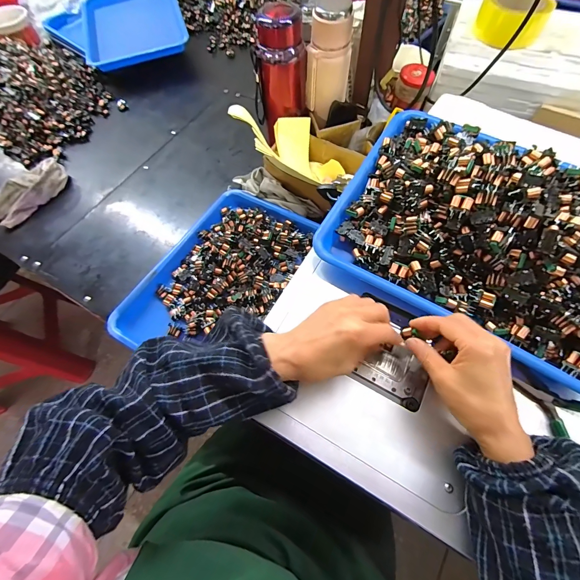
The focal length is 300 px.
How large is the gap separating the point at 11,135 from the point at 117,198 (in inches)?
12.34

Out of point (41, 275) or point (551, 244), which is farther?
point (41, 275)

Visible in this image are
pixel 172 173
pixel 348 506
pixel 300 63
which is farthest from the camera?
pixel 172 173

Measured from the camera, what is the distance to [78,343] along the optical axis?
132.0 cm

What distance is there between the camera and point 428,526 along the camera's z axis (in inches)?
9.93

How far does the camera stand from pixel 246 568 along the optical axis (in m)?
0.21

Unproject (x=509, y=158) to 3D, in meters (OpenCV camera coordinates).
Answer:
(0.235, -0.141, 0.326)

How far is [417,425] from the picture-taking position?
0.942 ft

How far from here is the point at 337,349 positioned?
0.25m

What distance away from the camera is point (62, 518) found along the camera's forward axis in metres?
0.19

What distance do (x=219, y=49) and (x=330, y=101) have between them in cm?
54.1

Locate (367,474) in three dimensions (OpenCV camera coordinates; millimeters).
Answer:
(69, 164, 269)

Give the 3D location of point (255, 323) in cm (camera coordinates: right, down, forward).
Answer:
(-3.6, 3.5, 31.4)

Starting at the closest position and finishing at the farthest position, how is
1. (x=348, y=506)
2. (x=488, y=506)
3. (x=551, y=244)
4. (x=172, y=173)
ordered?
(x=488, y=506)
(x=551, y=244)
(x=348, y=506)
(x=172, y=173)

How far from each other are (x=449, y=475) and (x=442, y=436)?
0.03m

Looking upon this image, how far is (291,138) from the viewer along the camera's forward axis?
0.56m

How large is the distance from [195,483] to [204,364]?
0.973ft

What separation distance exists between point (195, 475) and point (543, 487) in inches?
16.94

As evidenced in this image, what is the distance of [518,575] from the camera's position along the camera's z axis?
0.673ft

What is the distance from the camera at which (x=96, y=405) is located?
24.8cm

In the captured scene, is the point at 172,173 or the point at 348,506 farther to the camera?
the point at 172,173

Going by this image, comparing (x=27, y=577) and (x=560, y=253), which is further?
(x=560, y=253)

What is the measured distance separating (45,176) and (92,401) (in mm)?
569
